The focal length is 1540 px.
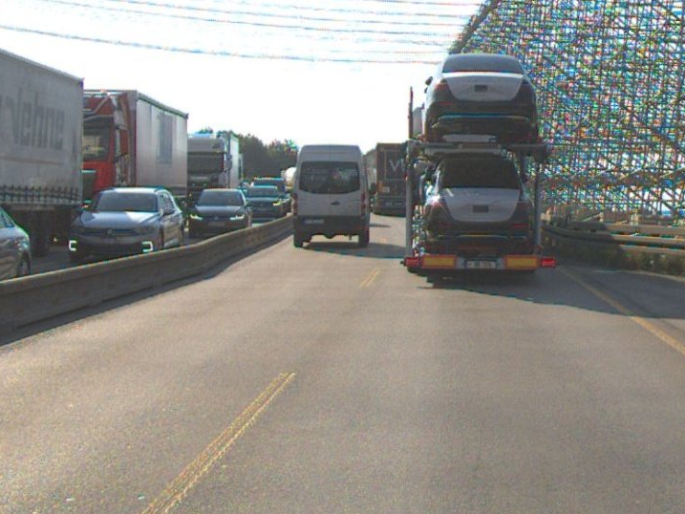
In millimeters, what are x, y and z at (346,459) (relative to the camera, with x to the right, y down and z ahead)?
(30, 1111, 9026)

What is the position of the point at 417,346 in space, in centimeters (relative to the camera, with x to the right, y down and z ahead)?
(76, 85, 1554)

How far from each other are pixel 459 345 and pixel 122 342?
332cm

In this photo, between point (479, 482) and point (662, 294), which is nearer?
point (479, 482)

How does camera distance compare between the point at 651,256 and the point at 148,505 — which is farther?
the point at 651,256

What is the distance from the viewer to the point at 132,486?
8.20 meters

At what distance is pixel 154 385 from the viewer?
12.4 m

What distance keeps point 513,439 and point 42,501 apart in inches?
123

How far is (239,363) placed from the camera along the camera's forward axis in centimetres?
1382

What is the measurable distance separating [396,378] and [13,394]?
3.03m

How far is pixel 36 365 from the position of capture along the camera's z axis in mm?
13927

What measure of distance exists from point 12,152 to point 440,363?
19.6 m

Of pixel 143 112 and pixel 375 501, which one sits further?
pixel 143 112

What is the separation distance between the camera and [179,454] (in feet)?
30.2

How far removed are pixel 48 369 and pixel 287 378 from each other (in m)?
2.15

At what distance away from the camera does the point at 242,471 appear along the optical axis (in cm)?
858

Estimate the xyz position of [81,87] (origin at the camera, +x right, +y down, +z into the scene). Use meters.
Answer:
(-6.15, -3.85, 37.45)

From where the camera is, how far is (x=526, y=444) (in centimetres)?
941

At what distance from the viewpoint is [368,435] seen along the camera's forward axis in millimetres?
9796

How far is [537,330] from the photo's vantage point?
17.3m

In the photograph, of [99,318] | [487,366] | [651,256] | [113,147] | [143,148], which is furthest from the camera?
[143,148]

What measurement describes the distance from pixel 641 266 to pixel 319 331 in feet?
50.1

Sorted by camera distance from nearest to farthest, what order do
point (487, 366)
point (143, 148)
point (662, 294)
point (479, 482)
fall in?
1. point (479, 482)
2. point (487, 366)
3. point (662, 294)
4. point (143, 148)
